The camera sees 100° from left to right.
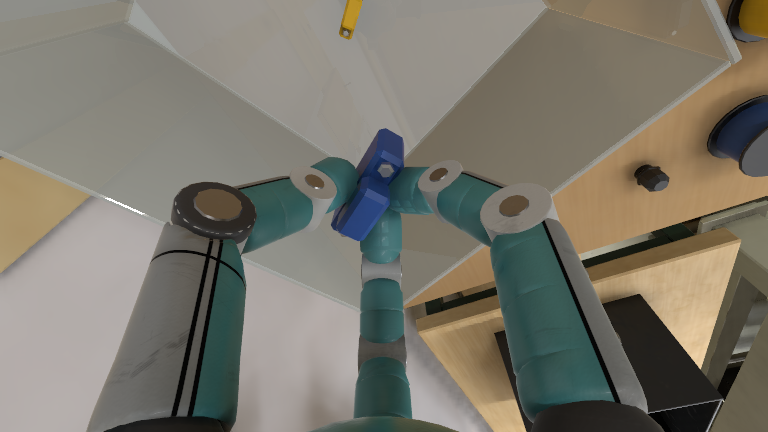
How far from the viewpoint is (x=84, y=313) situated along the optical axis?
203 mm

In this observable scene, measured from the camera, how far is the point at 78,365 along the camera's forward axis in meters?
0.19

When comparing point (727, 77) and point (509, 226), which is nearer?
point (509, 226)

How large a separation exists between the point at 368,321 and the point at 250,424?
9.54 inches

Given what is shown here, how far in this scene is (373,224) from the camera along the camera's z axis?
0.12m

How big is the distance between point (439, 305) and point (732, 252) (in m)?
0.56

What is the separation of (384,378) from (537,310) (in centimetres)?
6.8

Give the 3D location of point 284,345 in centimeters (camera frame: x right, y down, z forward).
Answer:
(-11.2, 14.5, 36.2)

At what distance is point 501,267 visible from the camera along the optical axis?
7.2cm

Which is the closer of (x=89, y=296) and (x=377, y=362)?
(x=377, y=362)

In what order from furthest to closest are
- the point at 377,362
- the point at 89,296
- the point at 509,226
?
the point at 89,296
the point at 377,362
the point at 509,226

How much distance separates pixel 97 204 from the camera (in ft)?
0.77

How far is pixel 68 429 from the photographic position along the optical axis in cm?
17.8

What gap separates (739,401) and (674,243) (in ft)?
6.07

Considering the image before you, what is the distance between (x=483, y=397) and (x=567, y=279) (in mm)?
1060

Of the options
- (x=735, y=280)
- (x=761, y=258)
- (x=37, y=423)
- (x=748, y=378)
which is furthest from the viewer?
(x=748, y=378)

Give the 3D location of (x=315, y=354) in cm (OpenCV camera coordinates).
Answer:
(-8.7, 17.5, 40.8)

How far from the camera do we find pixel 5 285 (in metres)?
0.17

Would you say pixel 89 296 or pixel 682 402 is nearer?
pixel 89 296

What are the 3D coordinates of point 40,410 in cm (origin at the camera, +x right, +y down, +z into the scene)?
(-18.1, 10.3, 17.0)

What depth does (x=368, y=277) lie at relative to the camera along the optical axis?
0.431 ft

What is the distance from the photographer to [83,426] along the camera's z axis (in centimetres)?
18.4

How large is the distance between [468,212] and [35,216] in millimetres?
257
